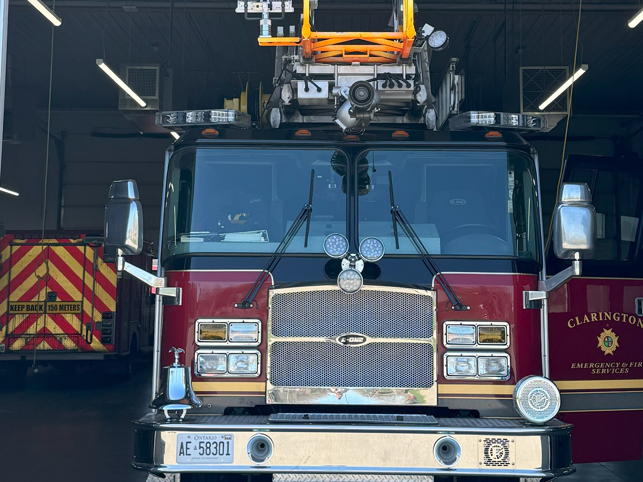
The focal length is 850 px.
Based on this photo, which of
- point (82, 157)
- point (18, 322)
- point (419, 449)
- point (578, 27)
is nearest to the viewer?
point (419, 449)

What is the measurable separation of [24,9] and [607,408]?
11408 mm

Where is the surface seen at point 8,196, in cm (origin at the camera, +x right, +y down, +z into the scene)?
(-851, -120, 2320)

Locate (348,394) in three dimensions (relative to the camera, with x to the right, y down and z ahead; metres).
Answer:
(0.15, 0.88, 4.87)

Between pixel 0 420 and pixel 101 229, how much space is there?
11.4 metres

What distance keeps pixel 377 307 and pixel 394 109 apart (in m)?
1.60

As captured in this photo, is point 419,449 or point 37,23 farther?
point 37,23

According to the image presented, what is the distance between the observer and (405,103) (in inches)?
227

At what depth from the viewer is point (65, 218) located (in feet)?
77.7

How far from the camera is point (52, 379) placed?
16.6 m

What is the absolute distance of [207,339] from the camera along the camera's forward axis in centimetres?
502

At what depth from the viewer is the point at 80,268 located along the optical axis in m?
14.9

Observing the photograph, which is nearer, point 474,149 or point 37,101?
point 474,149

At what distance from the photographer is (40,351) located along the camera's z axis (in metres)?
14.6

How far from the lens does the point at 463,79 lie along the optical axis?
19.4ft

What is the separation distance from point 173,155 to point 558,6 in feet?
30.0

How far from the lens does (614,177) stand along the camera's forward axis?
22.2 ft

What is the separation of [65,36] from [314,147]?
12.5m

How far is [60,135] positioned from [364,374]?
20493 millimetres

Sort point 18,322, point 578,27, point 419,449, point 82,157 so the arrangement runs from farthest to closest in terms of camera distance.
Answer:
point 82,157
point 18,322
point 578,27
point 419,449

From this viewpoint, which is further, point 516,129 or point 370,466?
point 516,129

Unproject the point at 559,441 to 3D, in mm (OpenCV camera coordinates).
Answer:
(1219, 1028, 4319)

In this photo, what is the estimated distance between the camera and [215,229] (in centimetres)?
524
